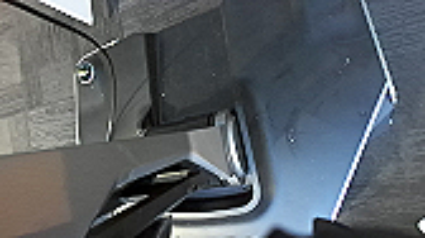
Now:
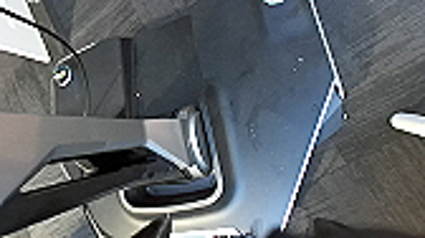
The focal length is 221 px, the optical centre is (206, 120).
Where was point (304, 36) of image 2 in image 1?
[352, 34]
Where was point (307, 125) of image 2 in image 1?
[354, 131]
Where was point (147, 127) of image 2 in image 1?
[193, 139]
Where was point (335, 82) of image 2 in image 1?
[387, 85]
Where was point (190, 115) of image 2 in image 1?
[228, 121]
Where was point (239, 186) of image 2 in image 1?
[276, 192]
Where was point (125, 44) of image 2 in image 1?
[149, 39]
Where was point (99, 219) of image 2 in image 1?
hidden
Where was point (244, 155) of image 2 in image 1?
[282, 162]
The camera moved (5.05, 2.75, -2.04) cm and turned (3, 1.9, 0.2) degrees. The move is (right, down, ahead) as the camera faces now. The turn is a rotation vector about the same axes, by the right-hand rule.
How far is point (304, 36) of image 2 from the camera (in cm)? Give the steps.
In image 1: (352, 34)
Lens distortion: small
With the camera's turn undone = (352, 34) rotated by (-3, -1.9, -0.2) degrees = (339, 48)
Parallax in x = 339 - 304 = 35 px
Pixels from centre = 339 - 206 = 133 px
Depth = (focal length * move right - pixels from centre * move ahead) / parallax = (221 * 5.05 - 133 * (-2.04)) / 35 = (1116.05 - (-271.32)) / 35 = 1387.37 / 35 = 39.6 cm
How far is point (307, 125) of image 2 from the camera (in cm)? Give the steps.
In image 1: (354, 131)
Lens distortion: small
With the camera's turn undone = (354, 131) rotated by (-3, -1.9, -0.2) degrees = (344, 142)
Parallax in x = 344 - 307 = 37 px
Pixels from centre = 344 - 206 = 138 px
Depth = (focal length * move right - pixels from centre * move ahead) / parallax = (221 * 5.05 - 138 * (-2.04)) / 37 = (1116.05 - (-281.52)) / 37 = 1397.57 / 37 = 37.8 cm
